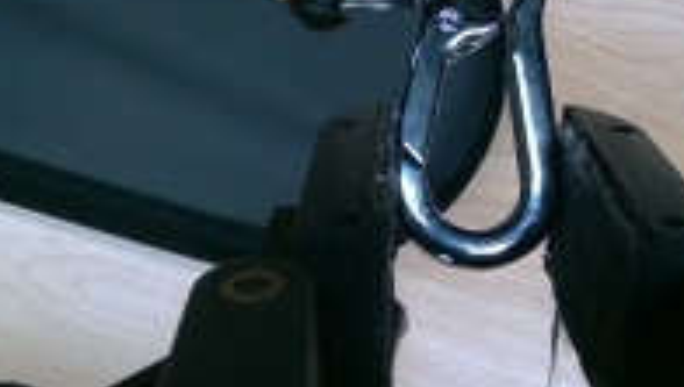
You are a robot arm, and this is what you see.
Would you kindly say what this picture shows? The picture shows a shiny metal carabiner between the two black fingers of a gripper, above a pale wooden surface.
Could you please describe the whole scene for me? Two black gripper fingers are on either side of a shiny metal clip near the top of the view. Behind them is a light wood-grain surface, with a large dark object with a curved edge lying on the left. The image is somewhat blurry.
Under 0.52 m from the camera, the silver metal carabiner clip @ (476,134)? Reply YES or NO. YES
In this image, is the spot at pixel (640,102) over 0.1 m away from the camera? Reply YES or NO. YES
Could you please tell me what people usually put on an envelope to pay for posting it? A postage stamp.
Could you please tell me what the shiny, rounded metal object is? It is a metal carabiner clip.
